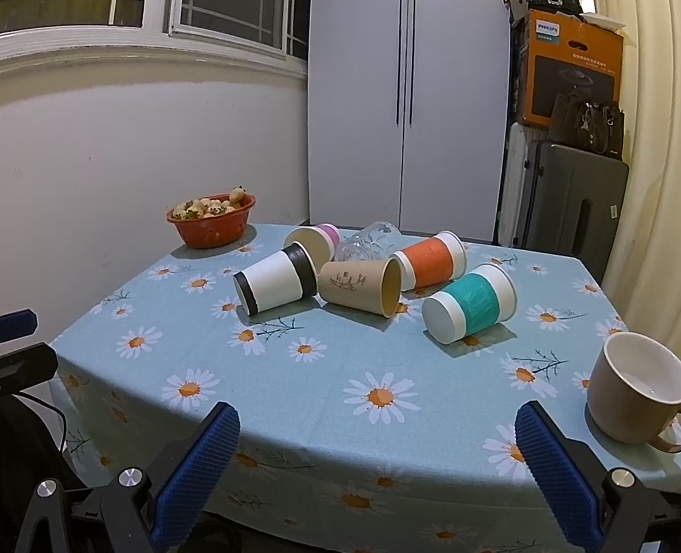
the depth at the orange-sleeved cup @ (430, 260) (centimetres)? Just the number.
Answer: 44.0
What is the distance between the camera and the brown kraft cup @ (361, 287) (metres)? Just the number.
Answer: 0.386
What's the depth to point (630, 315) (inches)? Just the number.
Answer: 35.7
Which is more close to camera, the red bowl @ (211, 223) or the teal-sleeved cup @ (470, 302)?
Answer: teal-sleeved cup
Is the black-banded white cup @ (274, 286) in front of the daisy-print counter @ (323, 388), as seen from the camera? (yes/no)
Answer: No
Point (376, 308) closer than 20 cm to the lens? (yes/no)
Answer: No
